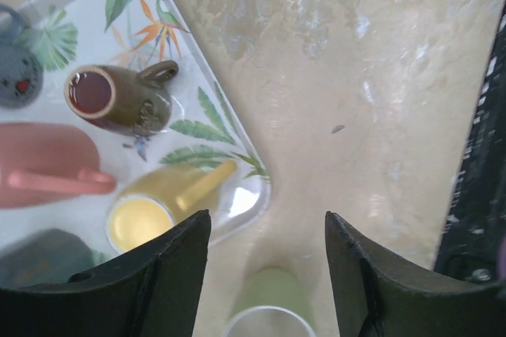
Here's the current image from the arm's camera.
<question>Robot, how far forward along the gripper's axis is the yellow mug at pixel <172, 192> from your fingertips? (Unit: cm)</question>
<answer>6.8</answer>
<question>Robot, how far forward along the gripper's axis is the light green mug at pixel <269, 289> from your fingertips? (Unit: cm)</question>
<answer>2.3</answer>
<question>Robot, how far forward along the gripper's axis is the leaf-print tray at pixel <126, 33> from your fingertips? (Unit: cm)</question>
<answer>24.0</answer>
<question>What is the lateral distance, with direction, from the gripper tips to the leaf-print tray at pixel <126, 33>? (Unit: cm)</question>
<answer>15.7 left</answer>
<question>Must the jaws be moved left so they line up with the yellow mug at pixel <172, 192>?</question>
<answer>yep</answer>
